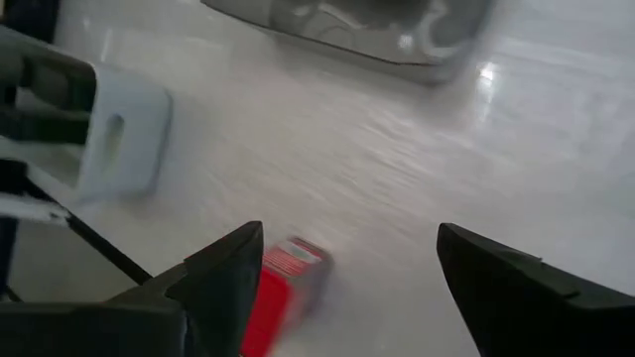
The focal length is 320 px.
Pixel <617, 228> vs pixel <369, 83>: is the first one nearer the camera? Yep.
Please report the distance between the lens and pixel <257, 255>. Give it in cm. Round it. Close to 10 cm.
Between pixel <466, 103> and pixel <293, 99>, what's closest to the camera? Pixel <466, 103>, it seems.
